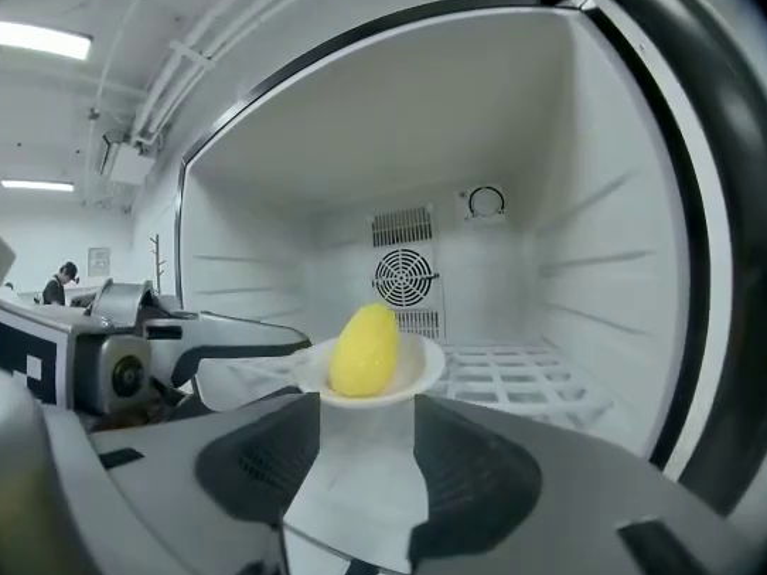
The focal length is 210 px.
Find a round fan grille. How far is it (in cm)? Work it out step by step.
Position in the image: (405, 274)
Endpoints: (383, 257), (424, 298)
Size in pixels = sqrt((424 - 383)^2 + (298 - 257)^2) = 58 px
Physical size: about 8.3 cm
Depth = focal length * physical size / size in pixels = 210 * 8.3 / 58 = 30.1 cm
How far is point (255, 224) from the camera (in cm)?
27.3
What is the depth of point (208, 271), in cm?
21.5
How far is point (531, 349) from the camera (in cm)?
19.3
